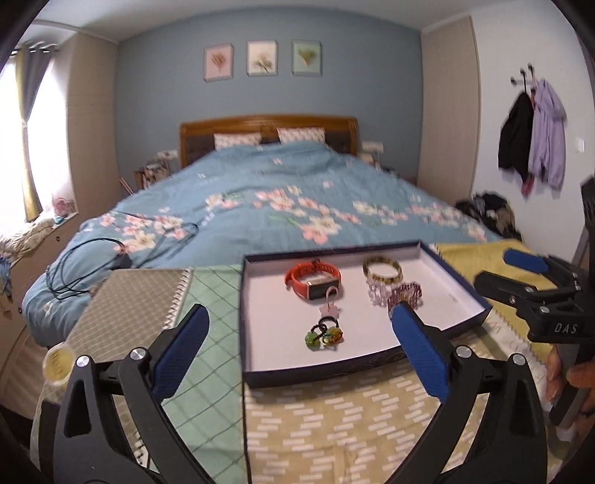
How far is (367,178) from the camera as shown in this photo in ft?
4.34

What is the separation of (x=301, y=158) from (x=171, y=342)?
1.79 metres

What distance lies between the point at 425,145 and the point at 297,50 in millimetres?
1756

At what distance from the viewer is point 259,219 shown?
60.5cm

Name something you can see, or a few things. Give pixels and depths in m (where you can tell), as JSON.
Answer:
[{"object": "white floor", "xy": [260, 369]}, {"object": "mint lattice panel", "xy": [212, 298], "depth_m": 0.275}, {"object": "small black ring", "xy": [328, 321]}, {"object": "olive brick-patterned panel", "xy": [335, 421], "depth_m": 0.142}, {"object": "orange-strapped smartwatch", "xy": [313, 280]}]

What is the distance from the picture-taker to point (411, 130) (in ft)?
7.24

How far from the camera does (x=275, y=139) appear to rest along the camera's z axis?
79.35 inches

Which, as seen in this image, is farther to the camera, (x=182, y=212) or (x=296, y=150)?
(x=296, y=150)

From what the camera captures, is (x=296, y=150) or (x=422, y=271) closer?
(x=422, y=271)

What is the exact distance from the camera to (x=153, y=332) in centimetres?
21.0

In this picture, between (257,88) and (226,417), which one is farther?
(257,88)

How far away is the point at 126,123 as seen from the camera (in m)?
1.79

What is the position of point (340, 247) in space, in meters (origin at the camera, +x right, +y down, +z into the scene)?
(0.061, 0.012, 0.341)

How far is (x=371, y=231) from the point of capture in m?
0.63

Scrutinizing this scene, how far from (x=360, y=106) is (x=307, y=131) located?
0.71 meters

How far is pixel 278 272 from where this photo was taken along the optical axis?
325mm

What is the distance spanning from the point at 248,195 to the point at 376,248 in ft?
1.83

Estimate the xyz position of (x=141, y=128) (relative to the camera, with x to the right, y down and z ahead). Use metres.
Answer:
(-1.762, -1.239, 1.866)
